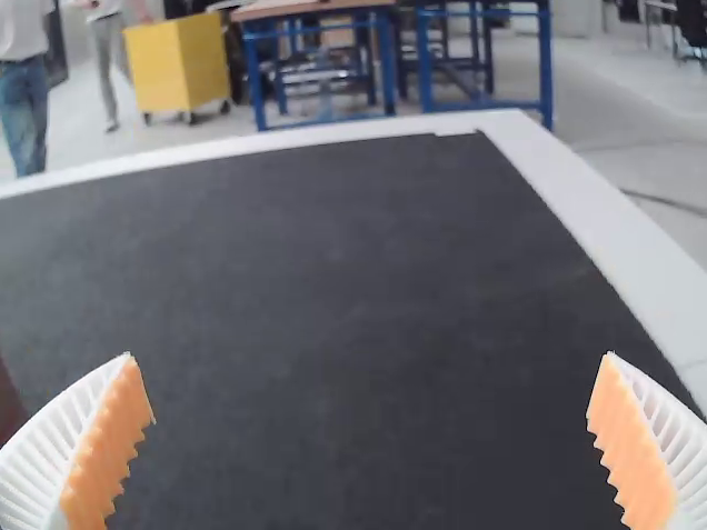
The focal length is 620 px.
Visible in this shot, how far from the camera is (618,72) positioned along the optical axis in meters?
5.45

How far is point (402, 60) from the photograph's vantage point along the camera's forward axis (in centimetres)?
395.1

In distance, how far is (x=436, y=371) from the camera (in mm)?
426

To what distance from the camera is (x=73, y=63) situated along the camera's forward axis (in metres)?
7.44

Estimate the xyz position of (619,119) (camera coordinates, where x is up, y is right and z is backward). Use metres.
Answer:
(1.057, 1.902, -3.904)

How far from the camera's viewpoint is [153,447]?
377 mm

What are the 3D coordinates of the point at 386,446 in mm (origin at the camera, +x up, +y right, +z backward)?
(-111, 20, -363)

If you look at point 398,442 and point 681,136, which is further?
point 681,136

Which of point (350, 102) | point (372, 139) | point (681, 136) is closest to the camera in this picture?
point (372, 139)

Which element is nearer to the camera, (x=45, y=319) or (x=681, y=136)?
(x=45, y=319)

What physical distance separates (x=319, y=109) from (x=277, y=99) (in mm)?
321

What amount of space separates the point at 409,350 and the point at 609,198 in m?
0.38

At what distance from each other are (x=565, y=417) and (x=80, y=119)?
600.9cm

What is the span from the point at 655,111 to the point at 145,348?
15.041 feet

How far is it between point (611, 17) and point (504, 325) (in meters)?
8.31

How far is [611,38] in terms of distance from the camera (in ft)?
24.23

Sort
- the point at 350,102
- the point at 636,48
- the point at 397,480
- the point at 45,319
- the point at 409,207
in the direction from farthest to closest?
the point at 636,48 > the point at 350,102 > the point at 409,207 > the point at 45,319 > the point at 397,480

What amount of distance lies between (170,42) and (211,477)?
4427 millimetres

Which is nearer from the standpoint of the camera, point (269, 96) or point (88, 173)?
point (88, 173)

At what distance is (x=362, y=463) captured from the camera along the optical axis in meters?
0.35

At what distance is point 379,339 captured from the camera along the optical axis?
1.542 ft

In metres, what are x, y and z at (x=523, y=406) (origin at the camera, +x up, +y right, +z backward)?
(-0.092, 0.111, -0.381)

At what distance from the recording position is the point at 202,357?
0.47 metres
